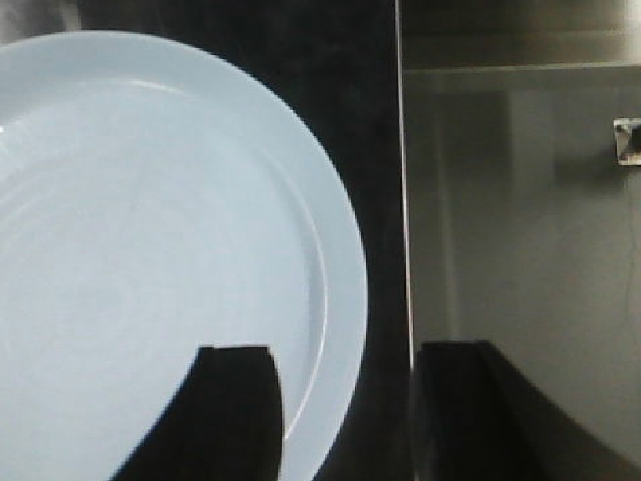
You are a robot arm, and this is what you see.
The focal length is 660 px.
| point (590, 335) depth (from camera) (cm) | 99.0 |
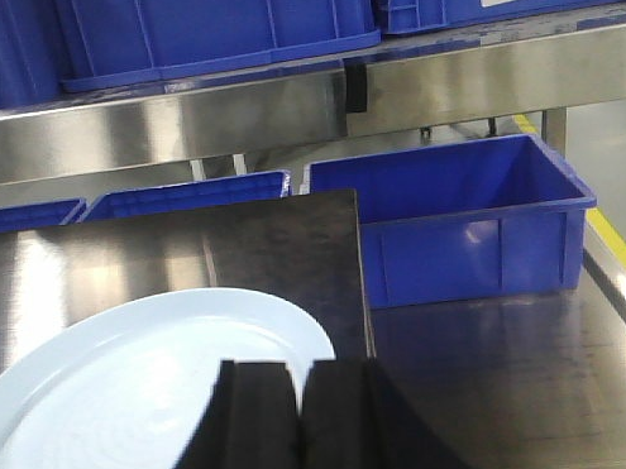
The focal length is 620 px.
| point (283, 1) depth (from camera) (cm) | 66.9 |
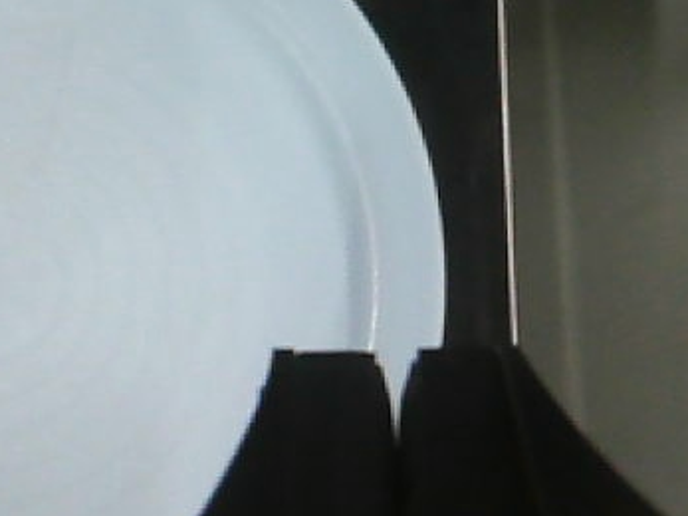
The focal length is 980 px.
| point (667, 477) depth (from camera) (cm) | 98.1 |
